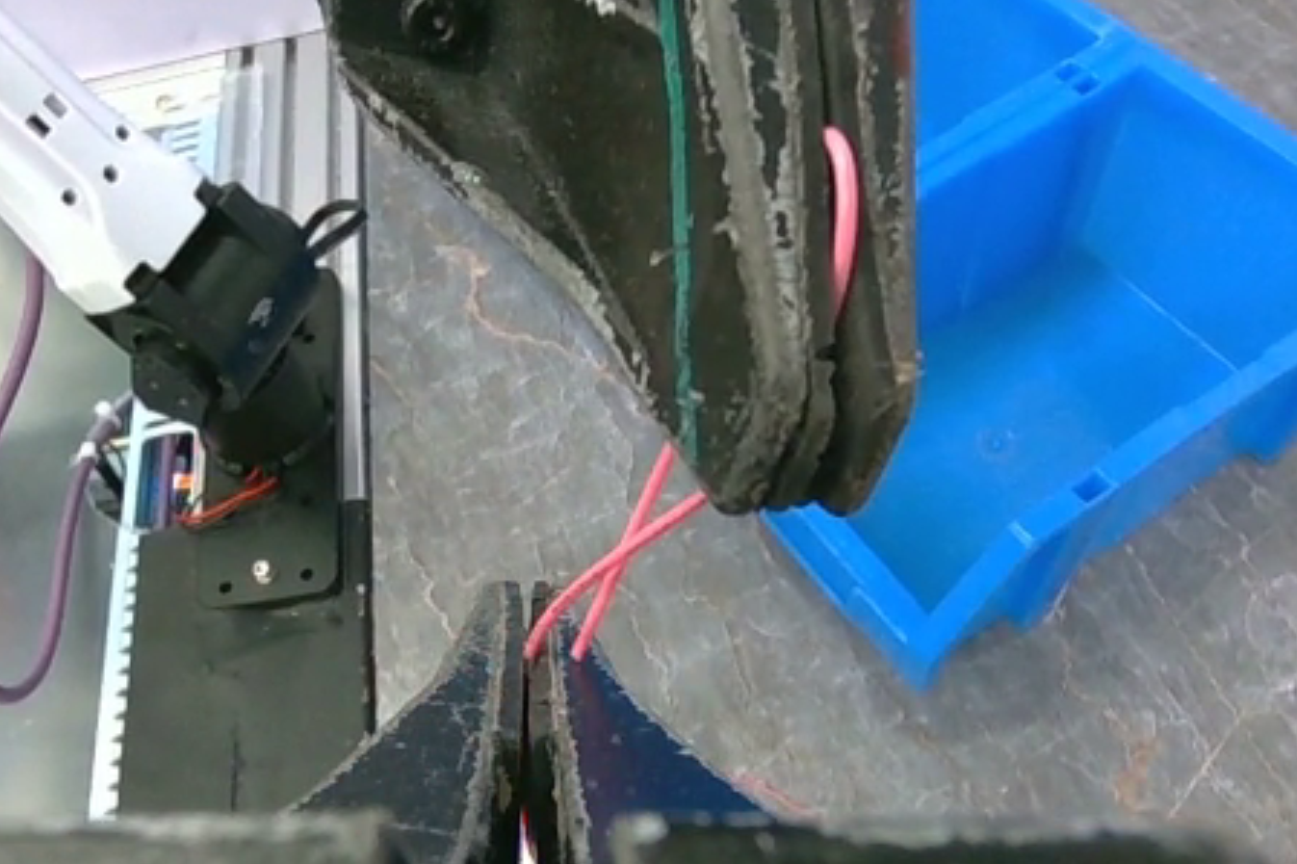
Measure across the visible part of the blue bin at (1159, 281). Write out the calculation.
True span ≈ 26.3 cm
Edge pixels: (849, 616), (1198, 75)
Apparent span = √((1198 − 849)² + (616 − 75)²) = 644 px
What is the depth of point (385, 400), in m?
0.585
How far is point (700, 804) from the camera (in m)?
0.081
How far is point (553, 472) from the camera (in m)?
0.545
